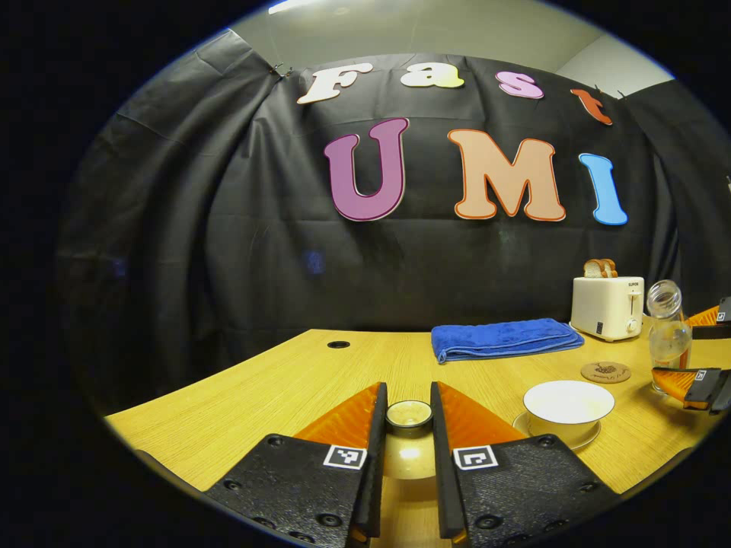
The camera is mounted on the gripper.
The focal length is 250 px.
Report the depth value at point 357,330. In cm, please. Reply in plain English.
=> 68 cm, roughly.
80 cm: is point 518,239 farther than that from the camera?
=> no
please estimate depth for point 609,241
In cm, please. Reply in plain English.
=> Depth: 47 cm.
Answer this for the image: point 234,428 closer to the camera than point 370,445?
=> no
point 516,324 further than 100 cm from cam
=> no
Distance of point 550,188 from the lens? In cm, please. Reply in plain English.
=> Its depth is about 52 cm.
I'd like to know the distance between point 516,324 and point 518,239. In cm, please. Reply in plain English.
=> Roughly 26 cm in a straight line.
